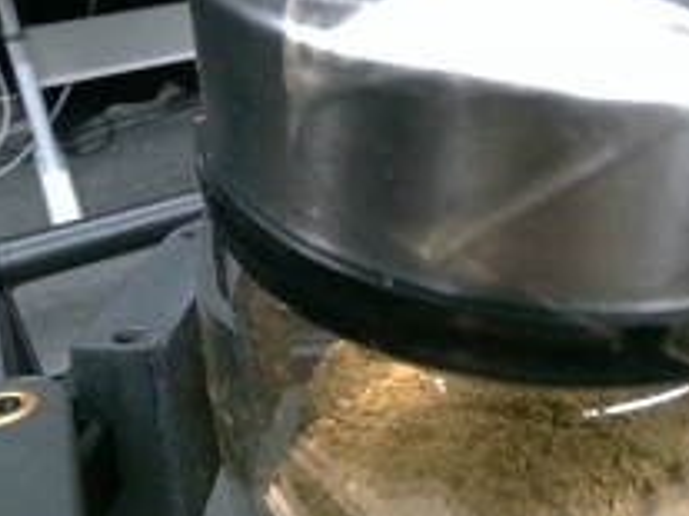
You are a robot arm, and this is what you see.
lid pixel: <550, 91>
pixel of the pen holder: not visible
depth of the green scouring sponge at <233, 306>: not found
